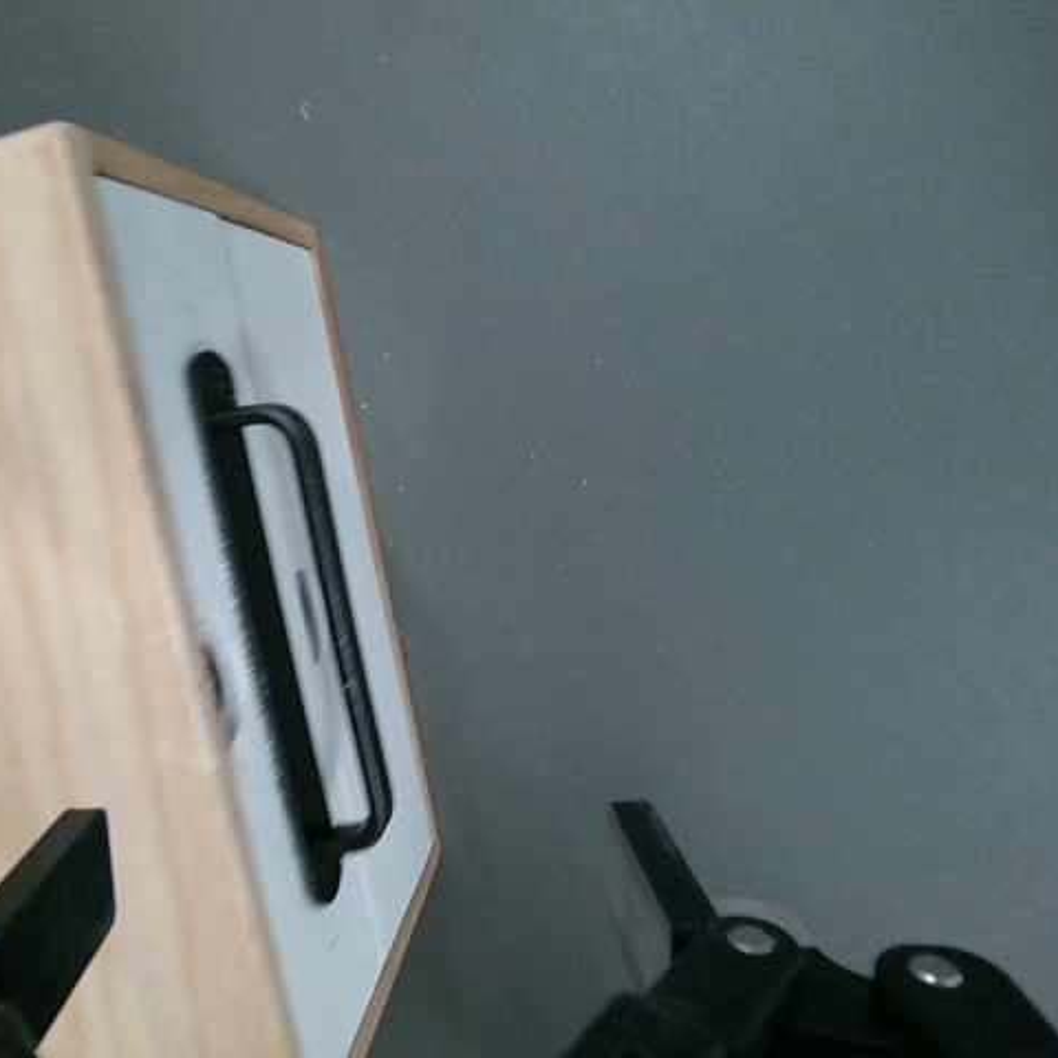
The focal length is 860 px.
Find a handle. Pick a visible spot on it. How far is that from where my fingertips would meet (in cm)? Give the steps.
Where the fingertips would meet: pixel (363, 861), depth: about 16.4 cm
Handle: pixel (225, 417), depth: about 28.7 cm
Forward = object depth - fingertip depth = 28.7 - 16.4 = 12.3 cm
Right of the fingertips: about -5.4 cm
Down from the fingertips: about -10.3 cm
Total distance = sqrt(forward^2 + right^2 + down^2) = sqrt(12.3^2 + (-5.4)^2 + (-10.3)^2) = 16.9 cm
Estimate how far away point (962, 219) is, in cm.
37.6
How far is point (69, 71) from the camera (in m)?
0.450
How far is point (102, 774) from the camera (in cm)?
26.5
